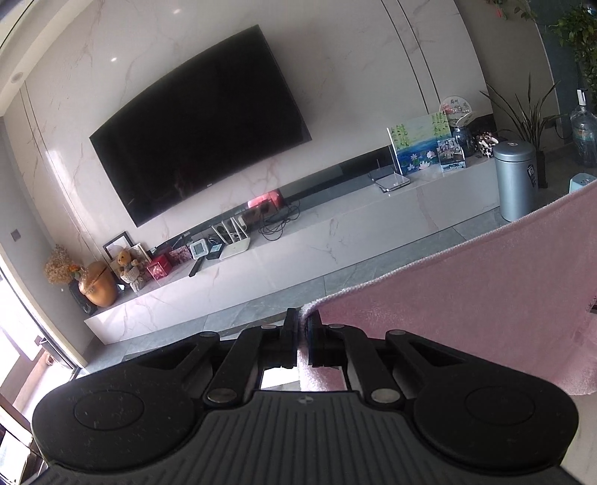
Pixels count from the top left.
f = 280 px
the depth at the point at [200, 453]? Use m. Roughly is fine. 0.04
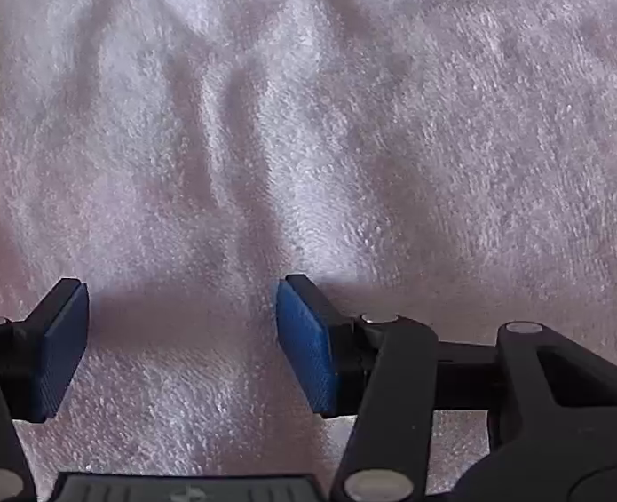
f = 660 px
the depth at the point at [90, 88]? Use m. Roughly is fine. 0.18
